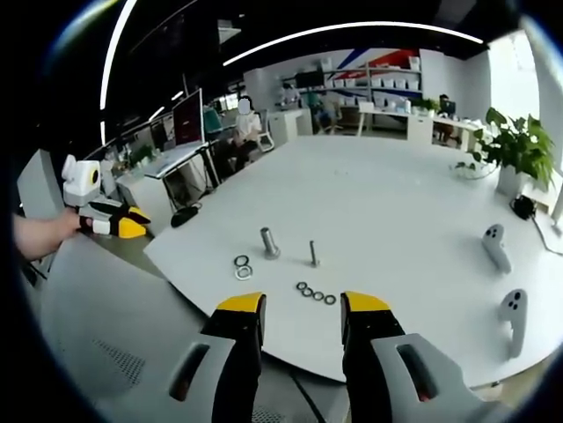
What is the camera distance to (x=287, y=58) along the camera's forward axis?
166.71 inches

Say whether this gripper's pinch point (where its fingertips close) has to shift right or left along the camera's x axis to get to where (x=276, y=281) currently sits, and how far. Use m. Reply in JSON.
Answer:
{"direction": "left", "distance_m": 0.046}

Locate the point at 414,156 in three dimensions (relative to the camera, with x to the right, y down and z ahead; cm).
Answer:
(55.3, -25.8, 71.9)

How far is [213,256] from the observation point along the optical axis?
392mm

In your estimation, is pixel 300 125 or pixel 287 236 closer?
pixel 287 236

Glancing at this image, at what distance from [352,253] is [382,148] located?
71.9 cm

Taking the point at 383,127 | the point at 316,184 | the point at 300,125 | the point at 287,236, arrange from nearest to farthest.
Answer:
the point at 287,236
the point at 316,184
the point at 300,125
the point at 383,127

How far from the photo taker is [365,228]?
1.288 feet

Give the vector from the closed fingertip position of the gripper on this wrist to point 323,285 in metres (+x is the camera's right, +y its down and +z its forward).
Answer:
(0.034, 0.069, 0.167)

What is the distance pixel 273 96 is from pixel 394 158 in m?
5.54

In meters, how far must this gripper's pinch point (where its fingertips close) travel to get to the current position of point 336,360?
0.16

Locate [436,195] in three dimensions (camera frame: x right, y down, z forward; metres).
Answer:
(0.426, -0.050, 0.448)

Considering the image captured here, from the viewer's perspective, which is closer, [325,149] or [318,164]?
[318,164]

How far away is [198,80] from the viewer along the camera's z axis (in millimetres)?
3739

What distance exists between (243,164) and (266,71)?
14.779 ft

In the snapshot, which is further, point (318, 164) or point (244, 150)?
point (244, 150)

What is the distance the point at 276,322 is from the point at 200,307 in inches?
5.94

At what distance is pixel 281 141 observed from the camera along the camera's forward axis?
11.451 ft

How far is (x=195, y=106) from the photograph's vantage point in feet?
2.01

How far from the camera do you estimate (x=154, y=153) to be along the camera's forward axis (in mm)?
2383

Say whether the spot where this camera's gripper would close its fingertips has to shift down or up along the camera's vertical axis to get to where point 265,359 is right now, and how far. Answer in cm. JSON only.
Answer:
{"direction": "down", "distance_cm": 15.5}

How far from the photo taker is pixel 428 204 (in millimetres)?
421

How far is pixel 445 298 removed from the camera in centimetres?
21.1

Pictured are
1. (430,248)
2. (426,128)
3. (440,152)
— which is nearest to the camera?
(430,248)

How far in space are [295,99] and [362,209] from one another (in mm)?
4571

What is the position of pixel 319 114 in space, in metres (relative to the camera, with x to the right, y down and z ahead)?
(0.548, -2.279, 3.927)

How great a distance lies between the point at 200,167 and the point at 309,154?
179.3cm
